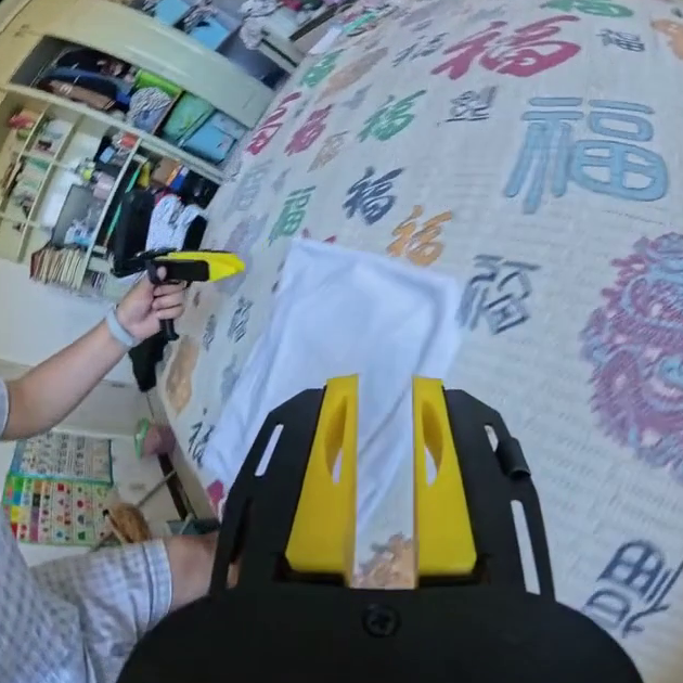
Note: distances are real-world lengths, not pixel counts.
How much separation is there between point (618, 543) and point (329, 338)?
0.288 m

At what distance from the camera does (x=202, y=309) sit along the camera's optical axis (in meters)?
0.604

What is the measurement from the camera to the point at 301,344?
33.1 centimetres

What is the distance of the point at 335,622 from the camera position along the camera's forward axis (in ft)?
0.124

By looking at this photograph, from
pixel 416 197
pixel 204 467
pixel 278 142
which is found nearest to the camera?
pixel 416 197

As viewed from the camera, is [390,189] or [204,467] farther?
[204,467]

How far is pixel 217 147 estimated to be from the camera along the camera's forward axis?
1.971 m

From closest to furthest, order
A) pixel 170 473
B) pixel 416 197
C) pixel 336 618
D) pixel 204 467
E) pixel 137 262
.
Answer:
pixel 336 618, pixel 416 197, pixel 137 262, pixel 204 467, pixel 170 473

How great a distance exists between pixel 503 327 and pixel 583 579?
175 mm

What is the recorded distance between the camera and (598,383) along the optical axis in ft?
0.449

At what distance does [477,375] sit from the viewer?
7.63 inches

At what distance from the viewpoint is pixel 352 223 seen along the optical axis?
12.80 inches

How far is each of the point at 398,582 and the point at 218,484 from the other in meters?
0.310

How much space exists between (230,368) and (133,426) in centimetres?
211.9

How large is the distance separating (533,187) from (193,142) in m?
2.436

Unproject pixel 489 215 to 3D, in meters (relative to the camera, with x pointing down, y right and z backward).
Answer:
(-0.104, 0.113, -0.216)

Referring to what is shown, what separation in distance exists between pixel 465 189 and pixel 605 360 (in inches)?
7.16

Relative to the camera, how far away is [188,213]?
0.739 metres

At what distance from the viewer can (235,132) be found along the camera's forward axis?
1.967 m

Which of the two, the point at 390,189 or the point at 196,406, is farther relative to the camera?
the point at 196,406

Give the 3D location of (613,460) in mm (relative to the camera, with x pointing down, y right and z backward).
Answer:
(63, 153, -119)

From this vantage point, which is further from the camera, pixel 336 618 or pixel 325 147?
pixel 325 147

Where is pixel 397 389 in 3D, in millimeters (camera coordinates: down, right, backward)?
(38, 44, -235)
